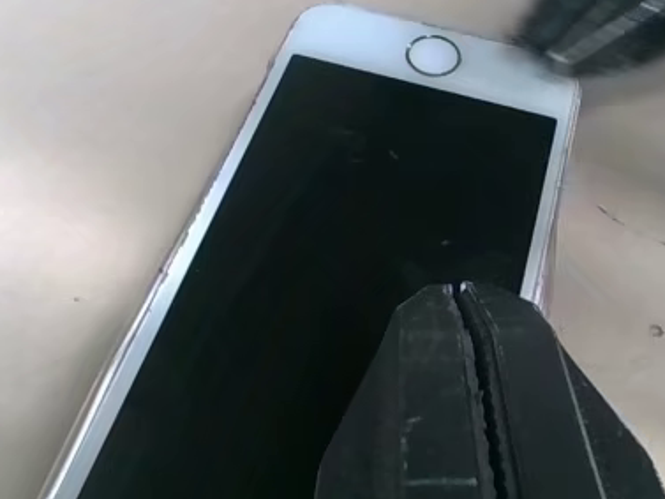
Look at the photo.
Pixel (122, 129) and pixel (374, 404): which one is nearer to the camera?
pixel (374, 404)
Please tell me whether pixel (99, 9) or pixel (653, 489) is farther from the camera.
pixel (99, 9)
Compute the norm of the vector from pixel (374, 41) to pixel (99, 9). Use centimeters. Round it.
7
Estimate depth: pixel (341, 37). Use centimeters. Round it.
14
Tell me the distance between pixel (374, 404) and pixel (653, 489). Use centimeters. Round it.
3
